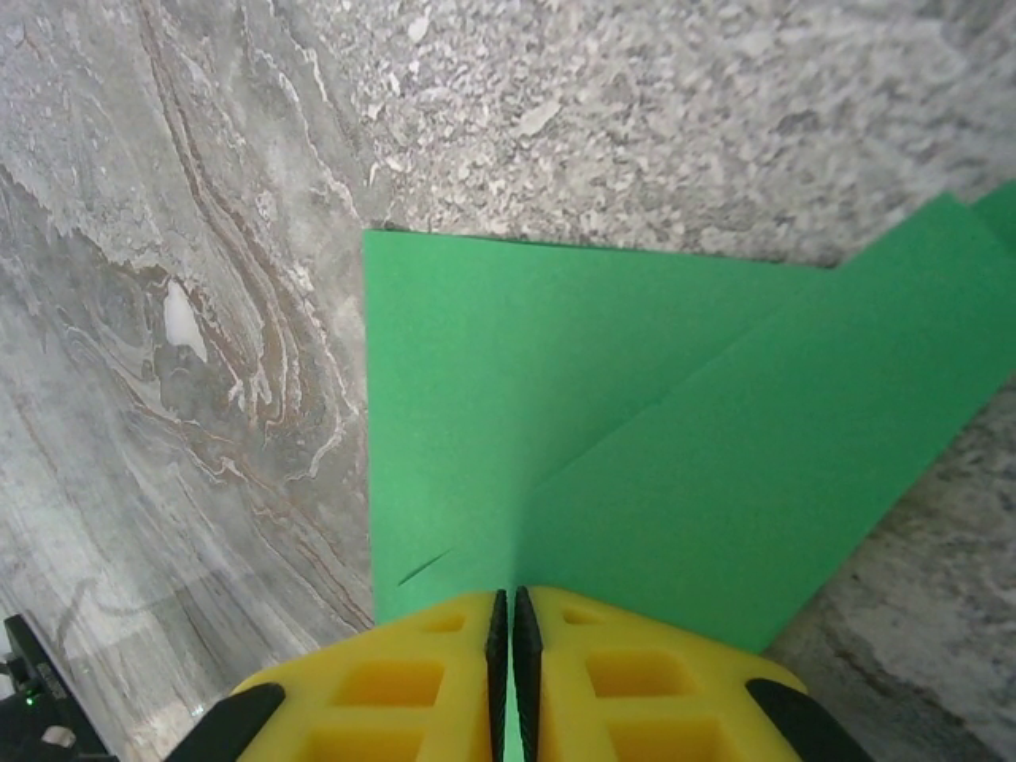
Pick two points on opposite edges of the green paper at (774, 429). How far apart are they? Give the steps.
Real span ≈ 2.3 cm
Edge pixels: (719, 354), (858, 542)
Span in pixels = √((858 - 719)² + (542 - 354)²) = 234 px
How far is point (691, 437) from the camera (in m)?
0.070
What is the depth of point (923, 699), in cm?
6.0
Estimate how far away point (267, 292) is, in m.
0.121
